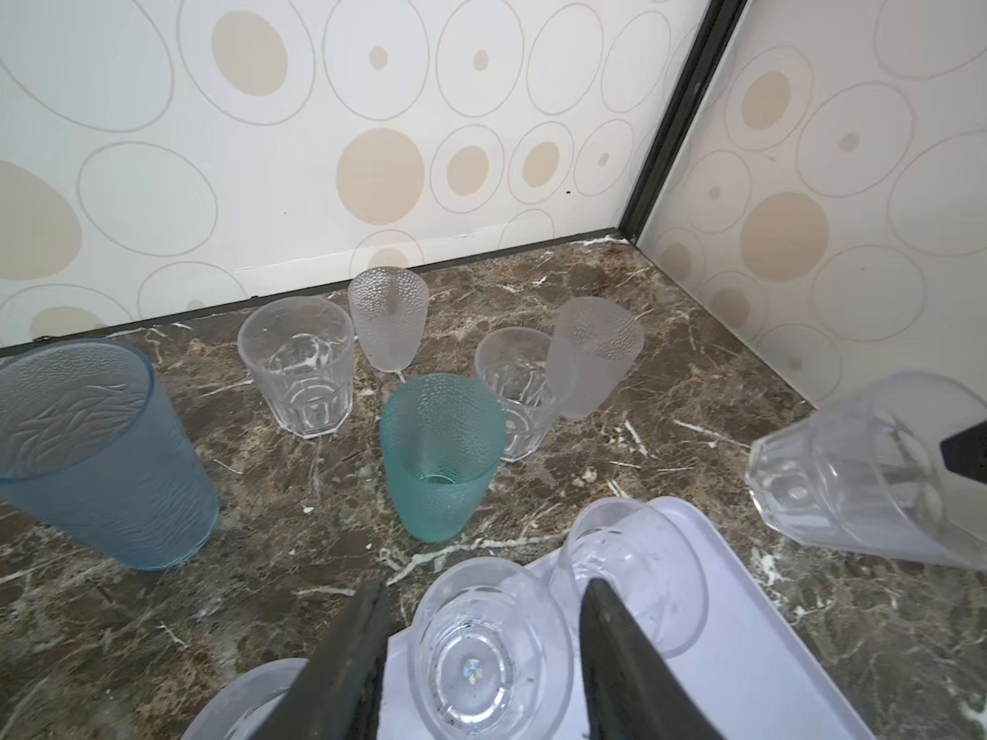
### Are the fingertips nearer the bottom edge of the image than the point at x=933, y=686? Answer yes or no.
no

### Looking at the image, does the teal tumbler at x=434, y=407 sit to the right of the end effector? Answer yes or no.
no

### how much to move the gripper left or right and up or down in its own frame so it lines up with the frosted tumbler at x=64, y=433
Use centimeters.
left by 23.9 cm, then down by 5.0 cm

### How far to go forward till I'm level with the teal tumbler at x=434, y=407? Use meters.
0.189 m

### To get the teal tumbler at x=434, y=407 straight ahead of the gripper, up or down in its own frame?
down

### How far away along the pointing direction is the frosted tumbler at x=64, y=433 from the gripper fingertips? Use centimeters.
14.1 cm

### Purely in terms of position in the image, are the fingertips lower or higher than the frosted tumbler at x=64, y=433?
lower

